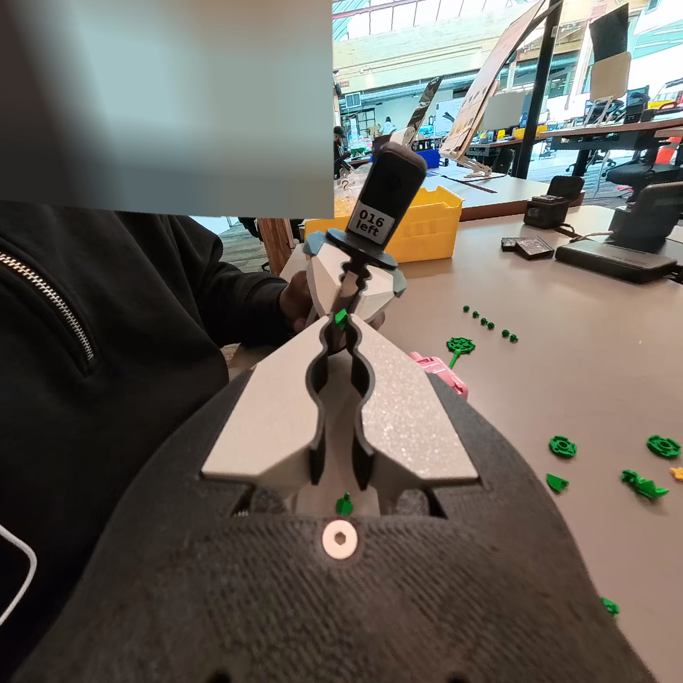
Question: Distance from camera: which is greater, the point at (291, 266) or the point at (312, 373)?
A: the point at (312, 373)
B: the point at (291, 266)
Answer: B: the point at (291, 266)

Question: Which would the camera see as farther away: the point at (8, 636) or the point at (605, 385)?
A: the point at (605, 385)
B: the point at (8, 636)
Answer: A: the point at (605, 385)

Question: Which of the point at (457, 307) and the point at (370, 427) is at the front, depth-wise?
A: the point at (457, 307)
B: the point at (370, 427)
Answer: B: the point at (370, 427)

